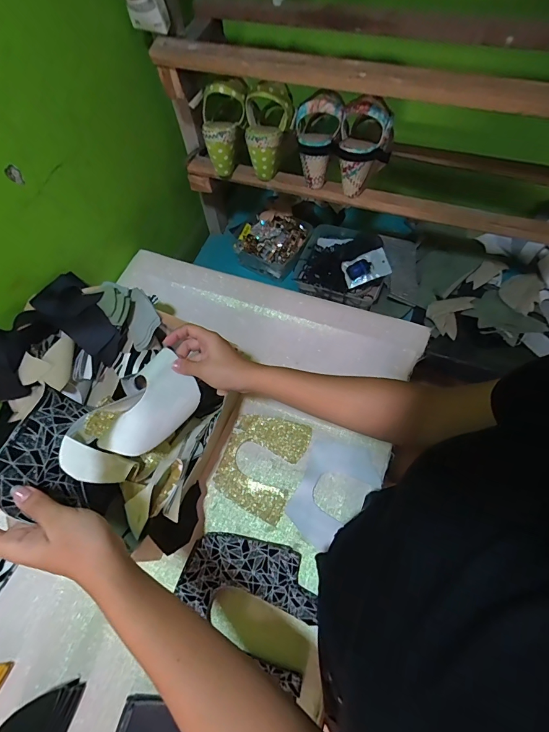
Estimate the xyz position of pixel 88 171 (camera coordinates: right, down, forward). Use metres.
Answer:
(-0.318, -0.330, 0.628)

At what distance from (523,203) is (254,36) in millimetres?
766

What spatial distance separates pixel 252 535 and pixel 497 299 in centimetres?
73.7

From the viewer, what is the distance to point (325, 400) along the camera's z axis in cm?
43.7

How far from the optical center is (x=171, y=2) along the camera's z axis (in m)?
0.604

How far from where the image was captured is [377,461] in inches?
22.84

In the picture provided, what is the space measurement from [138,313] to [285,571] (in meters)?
0.444

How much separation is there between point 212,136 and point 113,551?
662 mm

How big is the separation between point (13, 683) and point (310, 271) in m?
0.854

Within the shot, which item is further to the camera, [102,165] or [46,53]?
[102,165]

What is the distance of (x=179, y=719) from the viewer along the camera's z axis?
27.6cm

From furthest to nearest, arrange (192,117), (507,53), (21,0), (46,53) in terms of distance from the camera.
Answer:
(192,117) > (507,53) > (46,53) > (21,0)

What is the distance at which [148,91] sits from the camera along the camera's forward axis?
0.692m

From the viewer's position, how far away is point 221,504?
1.847ft

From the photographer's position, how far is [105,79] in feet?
2.020

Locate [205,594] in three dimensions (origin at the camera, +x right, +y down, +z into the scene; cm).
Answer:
(-9.2, 30.6, 48.9)

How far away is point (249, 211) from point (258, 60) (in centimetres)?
47.6

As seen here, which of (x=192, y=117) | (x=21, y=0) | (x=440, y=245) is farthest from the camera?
(x=440, y=245)

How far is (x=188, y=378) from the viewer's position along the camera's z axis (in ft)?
1.555

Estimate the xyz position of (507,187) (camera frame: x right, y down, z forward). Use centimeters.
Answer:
(55.1, -42.1, 86.4)

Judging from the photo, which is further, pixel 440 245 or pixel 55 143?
pixel 440 245

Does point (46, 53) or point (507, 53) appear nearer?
point (46, 53)

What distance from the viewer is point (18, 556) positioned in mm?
285
